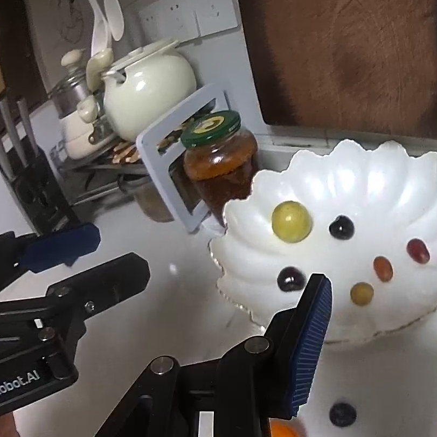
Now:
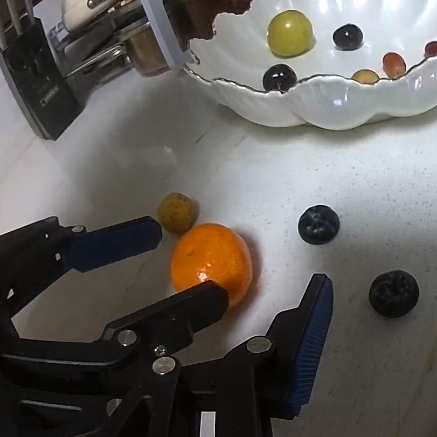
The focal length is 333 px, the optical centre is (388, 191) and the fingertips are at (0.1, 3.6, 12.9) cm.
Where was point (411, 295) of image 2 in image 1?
out of view
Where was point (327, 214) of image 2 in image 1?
[348, 410]
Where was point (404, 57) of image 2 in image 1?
[391, 262]
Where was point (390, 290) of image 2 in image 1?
out of view
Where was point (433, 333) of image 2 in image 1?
out of view
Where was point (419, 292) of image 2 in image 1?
out of view
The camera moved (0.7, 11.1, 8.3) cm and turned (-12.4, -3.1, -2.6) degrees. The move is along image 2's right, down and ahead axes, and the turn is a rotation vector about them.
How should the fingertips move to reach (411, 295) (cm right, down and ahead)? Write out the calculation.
Match in image 1: out of view, so can't triangulate
Depth ≈ 14.3 cm
Right of the camera ≈ 1.1 cm
Down from the camera ≈ 4.6 cm
Offset = (right, down, depth) - fingertips = (1.1, 4.6, 14.3) - (0.1, 3.6, 12.9) = (1.0, 1.0, 1.4) cm
Between the fingers? maybe
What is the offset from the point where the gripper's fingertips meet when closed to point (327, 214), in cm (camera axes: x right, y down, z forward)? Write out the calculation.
Match in image 1: (348, 410)
Lens distortion: too large to triangulate
Depth ≈ 17.4 cm
Right of the camera = (x - centre x) * depth / focal length = (327 - 388) * 17.4 / 333 = -3.2 cm
Down from the camera = (y - centre y) * depth / focal length = (214 - 191) * 17.4 / 333 = 1.2 cm
Offset = (right, down, depth) - fingertips = (-3.2, 1.2, 17.4) - (0.1, 3.6, 12.9) = (-3.3, -2.4, 4.5) cm
Between the fingers? no
